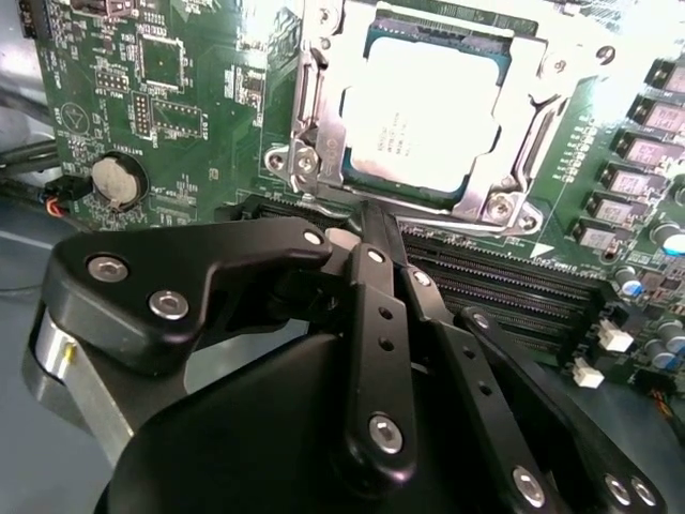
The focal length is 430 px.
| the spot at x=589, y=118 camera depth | 13.1cm |
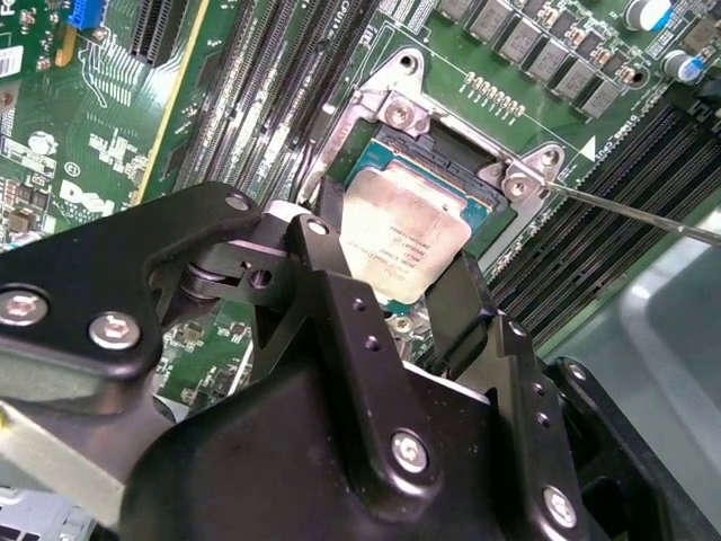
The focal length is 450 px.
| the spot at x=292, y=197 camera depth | 15.8cm |
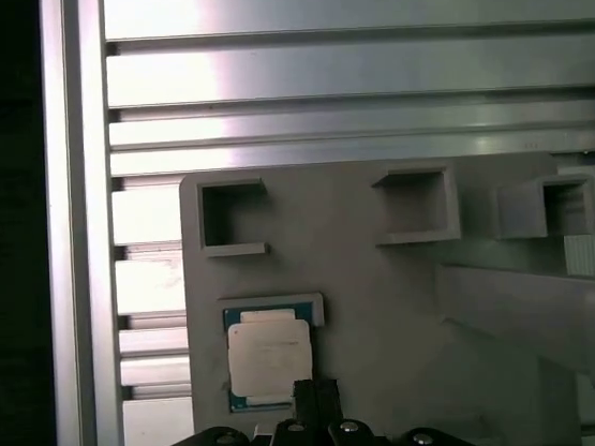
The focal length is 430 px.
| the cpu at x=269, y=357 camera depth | 21.9cm |
